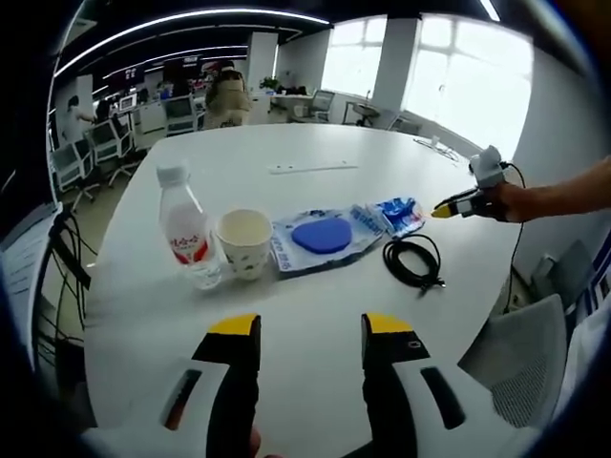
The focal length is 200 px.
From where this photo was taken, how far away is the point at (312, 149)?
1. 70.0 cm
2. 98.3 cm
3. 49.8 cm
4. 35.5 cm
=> 1.
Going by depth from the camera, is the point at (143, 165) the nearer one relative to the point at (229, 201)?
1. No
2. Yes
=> 1.
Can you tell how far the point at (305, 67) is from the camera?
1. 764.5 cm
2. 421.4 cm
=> 2.
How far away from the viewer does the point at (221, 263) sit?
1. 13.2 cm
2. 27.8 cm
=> 2.
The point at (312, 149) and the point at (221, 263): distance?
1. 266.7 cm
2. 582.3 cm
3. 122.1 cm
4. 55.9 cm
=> 4.
